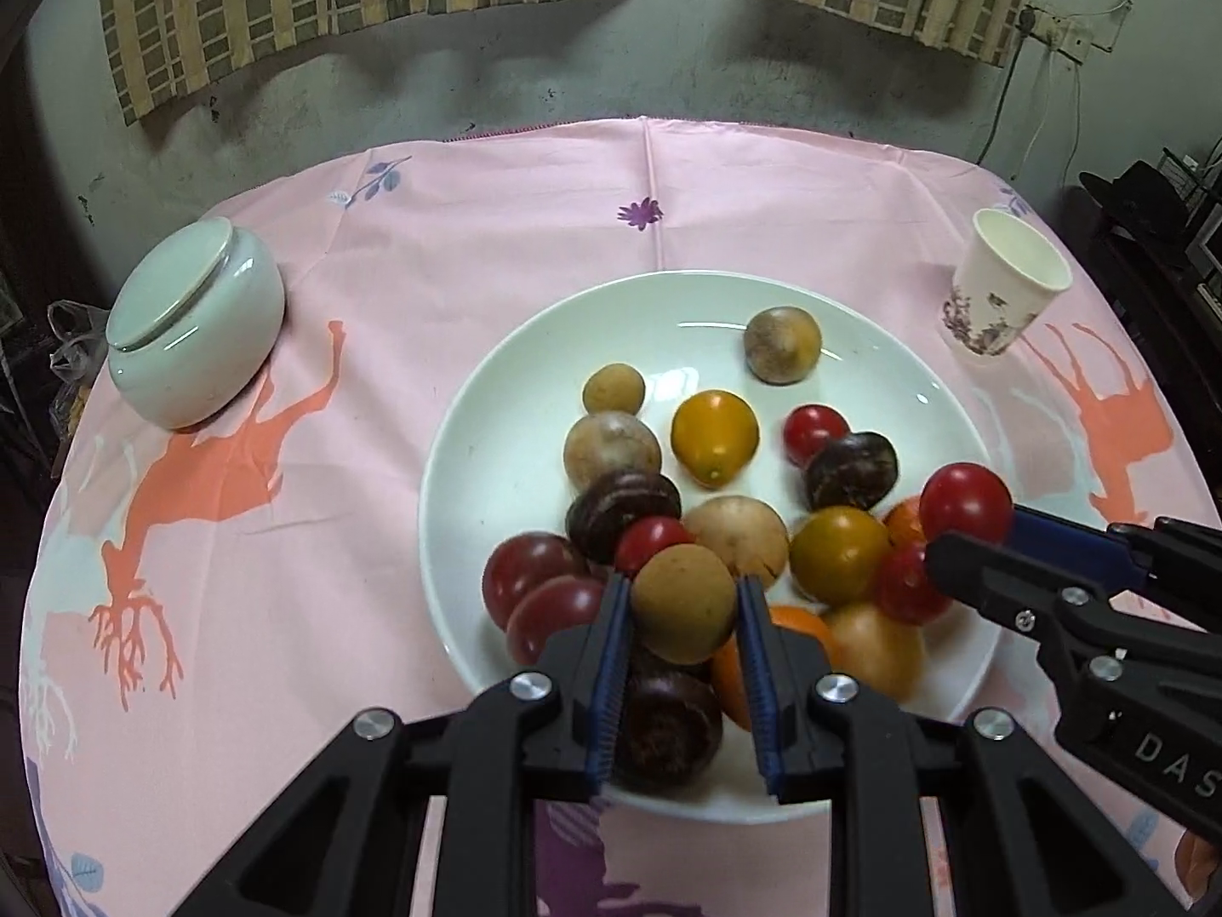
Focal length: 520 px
Consider two claims. First: the tomato at (967, 496) is farther from the lens than the paper cup at (1009, 274). Second: the paper cup at (1009, 274) is farther from the lens than the tomato at (967, 496). Which one is correct, the first claim or the second claim?
The second claim.

Under the rule 'ignore the paper cup at (1009, 274) unless it is the farther of it and the tomato at (967, 496) from the lens', is the paper cup at (1009, 274) ignored?
No.

If the tomato at (967, 496) and the small round yellow-brown fruit at (682, 597) traded places, would the small round yellow-brown fruit at (682, 597) then be on the right or left of the tomato at (967, 496) in the photo?
Right.

Trimming the image from the top edge downward, which of the small round yellow-brown fruit at (682, 597) or the paper cup at (1009, 274) stays visible longer?
The small round yellow-brown fruit.

Suppose the picture is shown in a mirror. Does the tomato at (967, 496) then appear on the left?
Yes.

When sorting by increasing size, is it an error if the small round yellow-brown fruit at (682, 597) comes later than the paper cup at (1009, 274)?
Yes.

